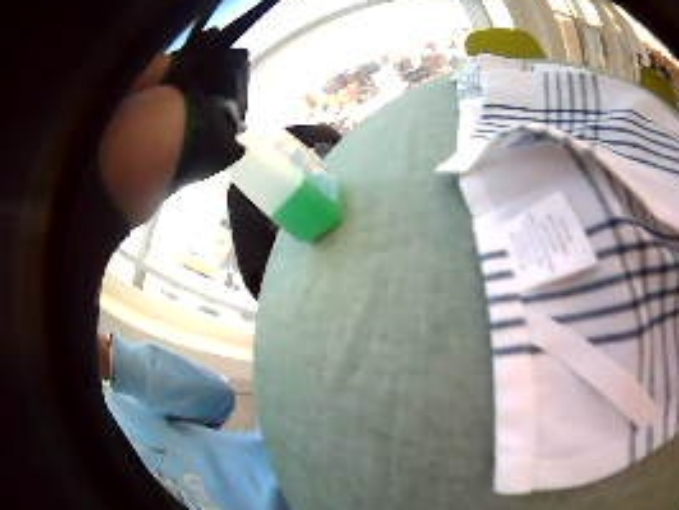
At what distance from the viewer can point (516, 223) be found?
0.257 feet

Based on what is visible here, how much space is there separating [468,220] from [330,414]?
0.174 m

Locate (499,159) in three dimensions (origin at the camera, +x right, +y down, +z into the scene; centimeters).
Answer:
(9.1, -6.3, 9.3)

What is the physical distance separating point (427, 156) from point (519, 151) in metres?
0.109

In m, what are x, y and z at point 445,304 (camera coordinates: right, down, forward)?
(0.057, 0.027, 0.101)

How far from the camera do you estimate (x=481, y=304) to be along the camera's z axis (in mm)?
84

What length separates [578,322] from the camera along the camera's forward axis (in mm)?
41

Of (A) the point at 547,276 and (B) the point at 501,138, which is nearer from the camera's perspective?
(A) the point at 547,276

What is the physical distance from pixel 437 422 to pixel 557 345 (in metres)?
0.069

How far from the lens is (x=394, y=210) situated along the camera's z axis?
180 millimetres

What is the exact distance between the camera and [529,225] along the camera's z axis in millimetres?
71

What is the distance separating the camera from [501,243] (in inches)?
3.31

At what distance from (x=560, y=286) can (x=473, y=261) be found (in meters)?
0.050

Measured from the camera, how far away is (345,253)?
8.29 inches

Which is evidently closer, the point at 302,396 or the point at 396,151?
the point at 302,396

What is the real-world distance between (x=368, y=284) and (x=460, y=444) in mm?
127

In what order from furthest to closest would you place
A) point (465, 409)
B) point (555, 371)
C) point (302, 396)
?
1. point (302, 396)
2. point (465, 409)
3. point (555, 371)

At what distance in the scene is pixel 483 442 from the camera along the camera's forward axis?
1.98 inches

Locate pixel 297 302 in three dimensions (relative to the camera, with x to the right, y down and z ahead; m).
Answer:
(-0.054, 0.057, 0.255)

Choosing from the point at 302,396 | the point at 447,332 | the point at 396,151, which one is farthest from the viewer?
the point at 396,151

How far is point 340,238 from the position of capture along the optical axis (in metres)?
0.235

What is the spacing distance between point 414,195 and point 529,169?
100 mm
